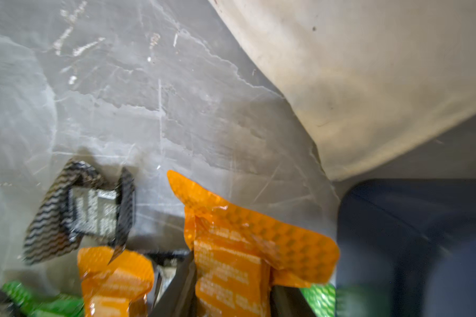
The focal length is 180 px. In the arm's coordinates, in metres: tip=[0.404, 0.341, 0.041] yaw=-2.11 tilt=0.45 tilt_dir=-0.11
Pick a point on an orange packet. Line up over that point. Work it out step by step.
Orange packet: pixel (245, 247)
Where the gripper would land: (228, 260)
Offset right in the image ≈ 0.011 m
Offset up in the image ≈ 0.023 m
Image right, in the arm's axes = (cos(yaw), sin(yaw)) = (cos(-2.11), sin(-2.11)) = (-0.513, -0.858)
Image up, in the arm's axes = (-sin(yaw), cos(yaw)) = (0.858, -0.513)
Move = offset right × image right + offset up × image up = 0.011 × (-0.513, -0.858) + 0.023 × (0.858, -0.513) = (0.014, -0.021) m
New position = tip + move = (0.404, 0.341) + (0.014, -0.021) = (0.418, 0.320) m
Distance to move = √(0.014² + (-0.021)²) = 0.025 m
Lined up to begin with (within 0.02 m)? 0.025 ≥ 0.02, so no
